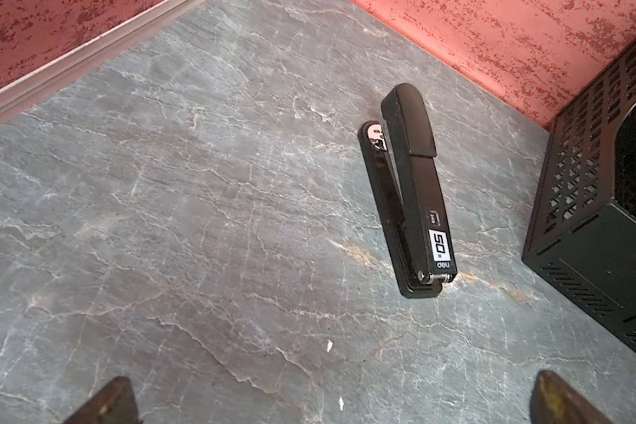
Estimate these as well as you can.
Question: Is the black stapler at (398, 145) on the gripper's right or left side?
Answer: right

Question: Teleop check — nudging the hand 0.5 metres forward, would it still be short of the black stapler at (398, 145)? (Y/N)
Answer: N

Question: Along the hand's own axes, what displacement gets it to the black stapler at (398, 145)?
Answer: 0.049 metres to the right, 0.034 metres down, 0.212 metres forward

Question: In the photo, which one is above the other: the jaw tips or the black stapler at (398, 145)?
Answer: the black stapler at (398, 145)

